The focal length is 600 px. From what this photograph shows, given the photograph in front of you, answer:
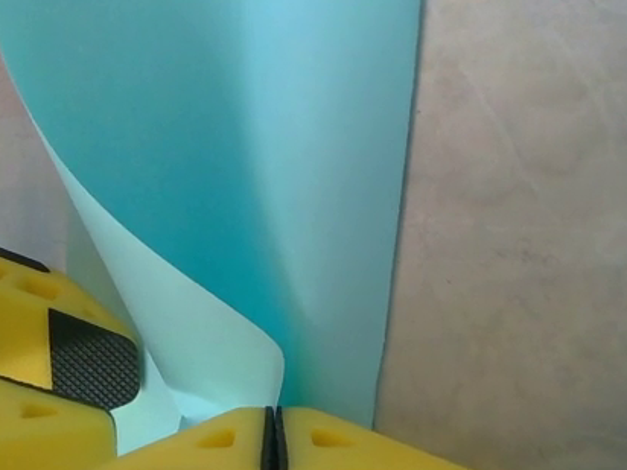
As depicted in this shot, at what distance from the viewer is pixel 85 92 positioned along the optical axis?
0.119 metres

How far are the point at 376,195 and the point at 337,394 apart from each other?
3.3 centimetres

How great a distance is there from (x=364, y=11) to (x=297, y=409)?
5.8 cm

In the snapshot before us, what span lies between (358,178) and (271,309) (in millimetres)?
29

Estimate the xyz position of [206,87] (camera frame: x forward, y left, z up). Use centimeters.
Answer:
(10.3, 1.9, 2.6)

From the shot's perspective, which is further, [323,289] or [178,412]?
[178,412]

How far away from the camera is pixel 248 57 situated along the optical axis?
96mm

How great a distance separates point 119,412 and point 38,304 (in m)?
0.034

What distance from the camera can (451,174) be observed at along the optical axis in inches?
3.13

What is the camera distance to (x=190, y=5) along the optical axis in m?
0.102

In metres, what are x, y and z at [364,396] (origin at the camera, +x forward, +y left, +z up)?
(0.094, -0.008, -0.025)

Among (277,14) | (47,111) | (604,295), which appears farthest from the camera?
(47,111)

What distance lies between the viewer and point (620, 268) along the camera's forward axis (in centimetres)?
6.9

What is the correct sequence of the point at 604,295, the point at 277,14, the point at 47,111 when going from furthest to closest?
the point at 47,111, the point at 277,14, the point at 604,295

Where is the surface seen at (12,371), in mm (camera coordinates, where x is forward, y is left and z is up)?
(129, 67, -31)

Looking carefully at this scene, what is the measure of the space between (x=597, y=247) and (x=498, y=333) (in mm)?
17

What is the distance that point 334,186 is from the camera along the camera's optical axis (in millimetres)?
91

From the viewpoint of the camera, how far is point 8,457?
84 millimetres

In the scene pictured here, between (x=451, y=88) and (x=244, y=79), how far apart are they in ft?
0.118

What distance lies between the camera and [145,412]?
0.443 ft

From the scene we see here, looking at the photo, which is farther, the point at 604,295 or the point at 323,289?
the point at 323,289

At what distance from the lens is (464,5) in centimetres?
7.5

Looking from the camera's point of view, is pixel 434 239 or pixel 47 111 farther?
pixel 47 111
